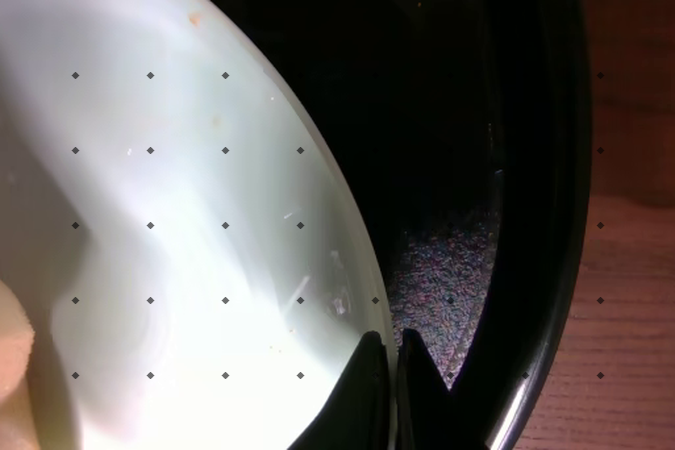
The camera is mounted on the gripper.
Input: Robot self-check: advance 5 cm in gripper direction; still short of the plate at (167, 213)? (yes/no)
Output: No
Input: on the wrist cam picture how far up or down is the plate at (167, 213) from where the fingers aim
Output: Target offset 2.3 cm up.
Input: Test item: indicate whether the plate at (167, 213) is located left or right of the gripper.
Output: left
